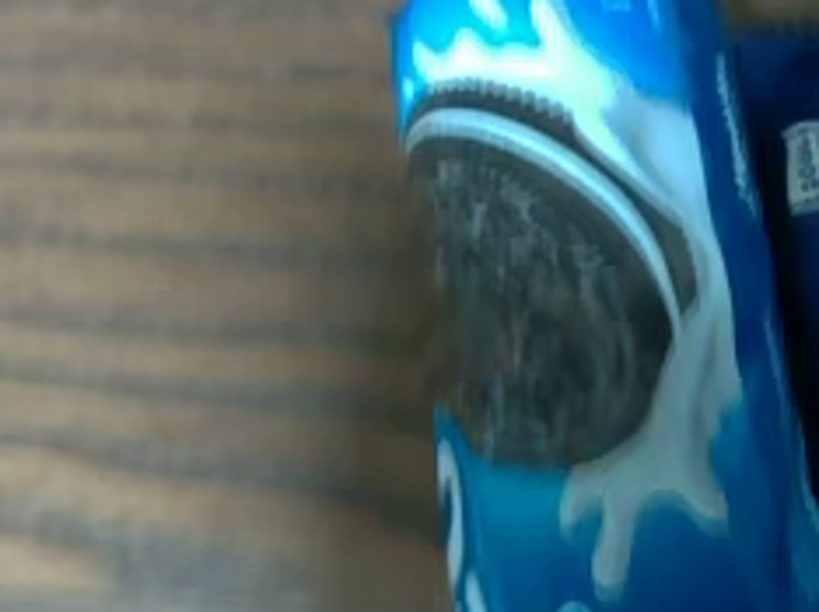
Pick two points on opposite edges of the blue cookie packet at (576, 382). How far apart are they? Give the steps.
Real size: about 3.8 cm
Endpoints: (439, 410), (779, 342)
Apparent size = sqrt((779 - 439)^2 + (410 - 342)^2) = 347 px
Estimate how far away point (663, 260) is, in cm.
12.0
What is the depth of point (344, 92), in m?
0.173
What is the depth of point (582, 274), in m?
0.121
